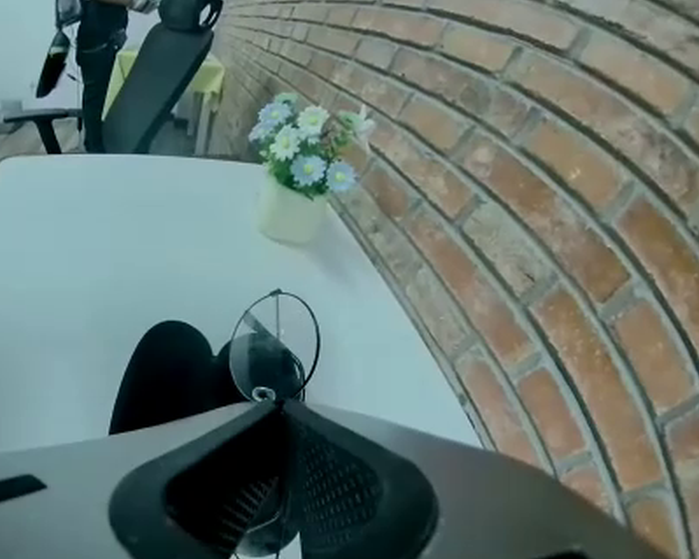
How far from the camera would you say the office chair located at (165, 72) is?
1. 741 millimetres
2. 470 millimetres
2.
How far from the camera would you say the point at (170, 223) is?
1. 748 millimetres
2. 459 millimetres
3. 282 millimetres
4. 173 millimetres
3.
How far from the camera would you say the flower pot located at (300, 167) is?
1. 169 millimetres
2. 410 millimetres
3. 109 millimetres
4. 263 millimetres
4.
